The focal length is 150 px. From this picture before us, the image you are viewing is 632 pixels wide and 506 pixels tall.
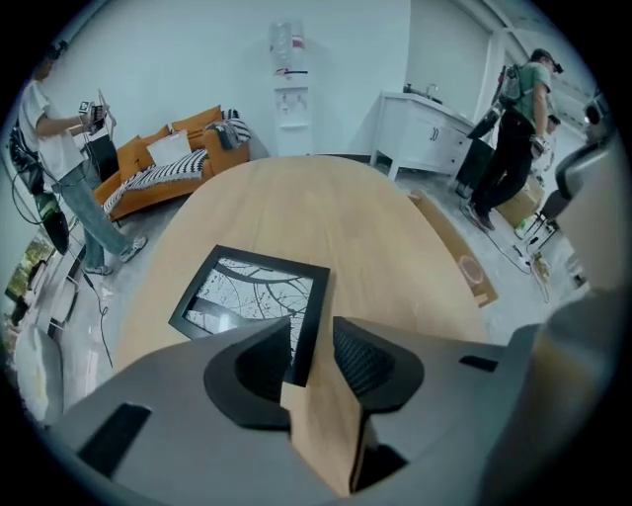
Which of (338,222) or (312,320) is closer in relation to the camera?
(312,320)

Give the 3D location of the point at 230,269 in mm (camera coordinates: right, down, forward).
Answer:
(-95, 25, 158)

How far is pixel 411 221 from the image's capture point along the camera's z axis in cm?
22.6

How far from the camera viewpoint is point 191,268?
16.3cm

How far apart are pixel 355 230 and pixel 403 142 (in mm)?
1341

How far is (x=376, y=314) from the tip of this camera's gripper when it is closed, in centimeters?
6.3

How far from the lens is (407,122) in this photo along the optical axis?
33.28 inches

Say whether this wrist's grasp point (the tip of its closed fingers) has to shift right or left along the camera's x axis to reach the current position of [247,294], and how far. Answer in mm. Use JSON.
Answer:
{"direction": "left", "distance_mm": 75}

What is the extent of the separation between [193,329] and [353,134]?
1.804 meters

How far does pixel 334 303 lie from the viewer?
143 mm

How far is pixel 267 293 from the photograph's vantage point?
0.142 meters

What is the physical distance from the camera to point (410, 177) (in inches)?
54.08

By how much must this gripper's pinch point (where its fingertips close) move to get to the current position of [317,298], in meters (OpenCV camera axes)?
(-0.004, -0.004, 0.028)

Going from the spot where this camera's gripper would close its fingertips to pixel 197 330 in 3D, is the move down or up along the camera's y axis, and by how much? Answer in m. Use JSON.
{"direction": "down", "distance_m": 0.027}

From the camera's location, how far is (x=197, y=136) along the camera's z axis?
87.9 centimetres

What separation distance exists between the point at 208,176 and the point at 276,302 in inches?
42.91

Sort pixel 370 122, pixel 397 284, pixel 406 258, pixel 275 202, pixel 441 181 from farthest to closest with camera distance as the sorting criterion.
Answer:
1. pixel 441 181
2. pixel 370 122
3. pixel 275 202
4. pixel 406 258
5. pixel 397 284

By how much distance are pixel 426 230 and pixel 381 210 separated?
8.3 cm

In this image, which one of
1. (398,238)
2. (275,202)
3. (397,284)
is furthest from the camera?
(275,202)

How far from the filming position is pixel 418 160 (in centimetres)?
109.9

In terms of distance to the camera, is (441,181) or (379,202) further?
(441,181)

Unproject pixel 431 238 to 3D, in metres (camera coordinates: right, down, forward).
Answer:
(0.189, -0.014, 0.203)

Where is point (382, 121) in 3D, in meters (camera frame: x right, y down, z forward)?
(0.680, -1.239, 1.119)

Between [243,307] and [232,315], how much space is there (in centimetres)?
1.3

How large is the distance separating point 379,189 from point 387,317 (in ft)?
0.857

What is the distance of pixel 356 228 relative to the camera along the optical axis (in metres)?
0.212

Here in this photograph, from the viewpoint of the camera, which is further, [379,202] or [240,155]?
[240,155]
